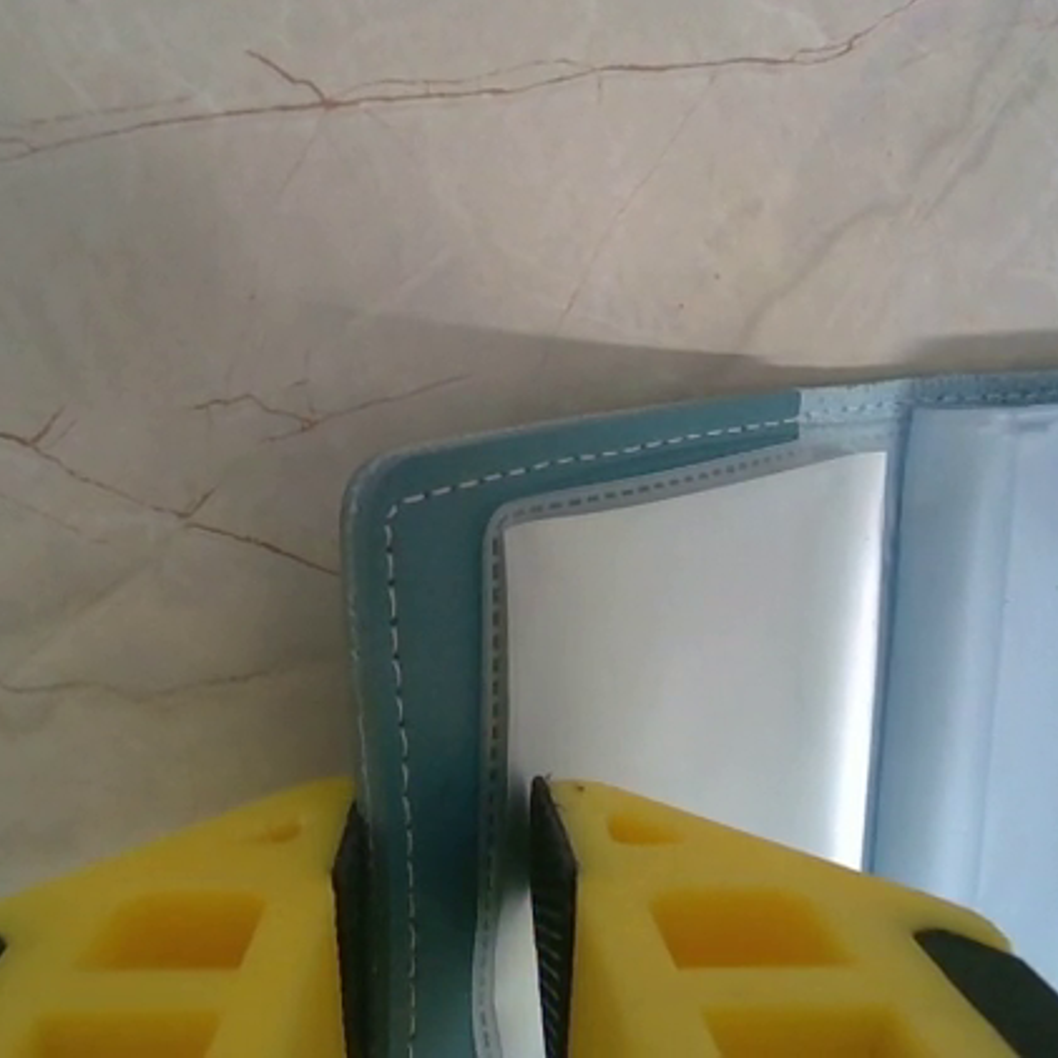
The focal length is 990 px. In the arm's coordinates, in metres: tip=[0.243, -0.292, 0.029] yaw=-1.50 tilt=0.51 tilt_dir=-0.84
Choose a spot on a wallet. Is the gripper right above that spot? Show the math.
Wallet: at (923, 632)
Spot straight below the gripper: (441, 814)
Error right in the image: about 0.065 m
Error up in the image: about 0.009 m
Image right, in the arm's axes = (cos(yaw), sin(yaw)) = (cos(-1.50), sin(-1.50)) = (0.071, -0.997)
Image up, in the arm's axes = (-sin(yaw), cos(yaw)) = (0.997, 0.071)
Move = error right * image right + error up * image up = 0.065 * (0.071, -0.997) + 0.009 * (0.997, 0.071) = (0.014, -0.064) m
Target = tip + move = (0.243, -0.292) + (0.014, -0.064) = (0.257, -0.356) m
Length of the move = sqrt(0.014^2 + (-0.064)^2) = 0.066 m
Lined up (within 0.02 m)? 0.066 >= 0.02, so no
